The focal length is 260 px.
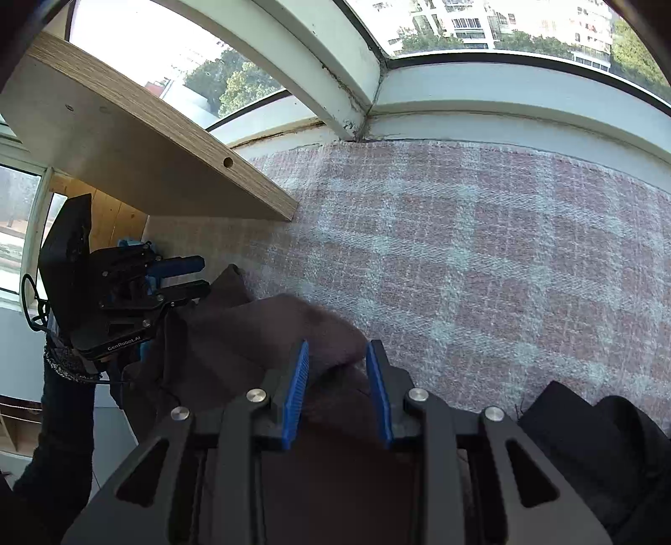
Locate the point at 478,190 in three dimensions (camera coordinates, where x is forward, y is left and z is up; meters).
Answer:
(0.118, -0.077, 0.048)

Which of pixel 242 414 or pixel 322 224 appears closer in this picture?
pixel 242 414

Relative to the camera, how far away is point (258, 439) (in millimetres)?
67

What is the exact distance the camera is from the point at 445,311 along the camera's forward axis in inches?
4.72

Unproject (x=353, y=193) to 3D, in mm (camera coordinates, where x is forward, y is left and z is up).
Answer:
(165, -12, 56)

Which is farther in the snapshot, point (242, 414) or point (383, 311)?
point (383, 311)

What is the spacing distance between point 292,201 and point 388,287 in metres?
0.101

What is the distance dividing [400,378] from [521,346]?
0.202ft

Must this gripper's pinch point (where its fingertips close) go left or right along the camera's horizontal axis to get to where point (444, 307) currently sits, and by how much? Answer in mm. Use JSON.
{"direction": "right", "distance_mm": 53}

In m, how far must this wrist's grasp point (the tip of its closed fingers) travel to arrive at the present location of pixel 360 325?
0.024

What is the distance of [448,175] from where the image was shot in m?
0.129

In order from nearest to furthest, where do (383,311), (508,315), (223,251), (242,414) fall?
1. (242,414)
2. (508,315)
3. (383,311)
4. (223,251)

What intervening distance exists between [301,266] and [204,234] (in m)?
0.171

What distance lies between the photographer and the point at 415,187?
0.458 ft

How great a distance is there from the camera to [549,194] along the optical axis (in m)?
0.096

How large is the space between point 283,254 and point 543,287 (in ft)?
0.564

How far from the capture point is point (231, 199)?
0.187m

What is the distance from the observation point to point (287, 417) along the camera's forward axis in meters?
0.074

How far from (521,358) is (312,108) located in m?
0.185

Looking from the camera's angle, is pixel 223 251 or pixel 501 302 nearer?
pixel 501 302

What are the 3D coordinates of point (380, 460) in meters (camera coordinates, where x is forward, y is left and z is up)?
(0.121, -0.026, -0.106)

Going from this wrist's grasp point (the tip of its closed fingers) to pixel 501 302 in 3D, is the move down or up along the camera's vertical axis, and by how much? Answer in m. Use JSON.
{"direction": "up", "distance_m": 0.025}

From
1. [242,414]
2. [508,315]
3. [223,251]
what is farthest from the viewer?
[223,251]

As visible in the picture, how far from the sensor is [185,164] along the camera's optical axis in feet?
0.453

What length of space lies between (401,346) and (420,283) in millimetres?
35

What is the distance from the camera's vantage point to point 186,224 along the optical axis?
1.040 feet

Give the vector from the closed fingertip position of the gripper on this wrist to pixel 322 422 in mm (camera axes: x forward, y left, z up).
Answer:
(14, 10, -54)
